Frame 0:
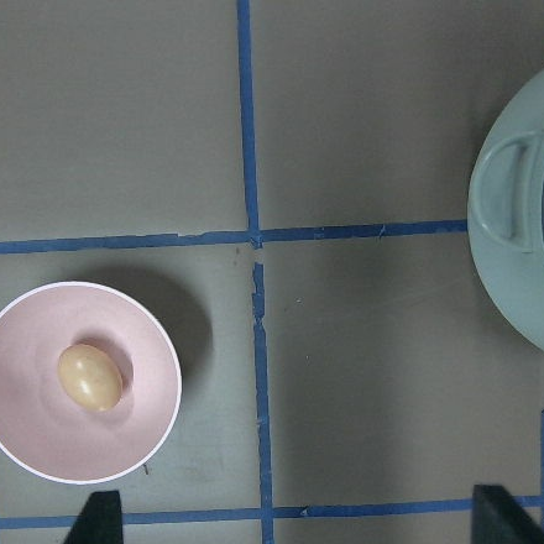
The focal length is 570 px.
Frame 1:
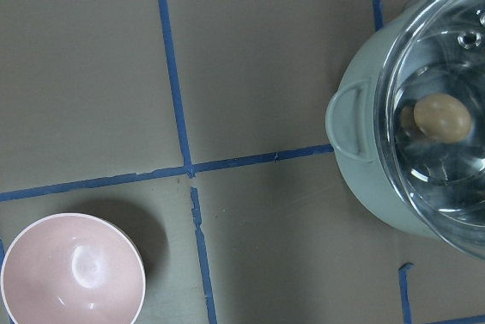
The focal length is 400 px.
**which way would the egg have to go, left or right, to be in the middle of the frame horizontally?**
Left.

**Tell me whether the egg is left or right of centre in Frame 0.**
Left.

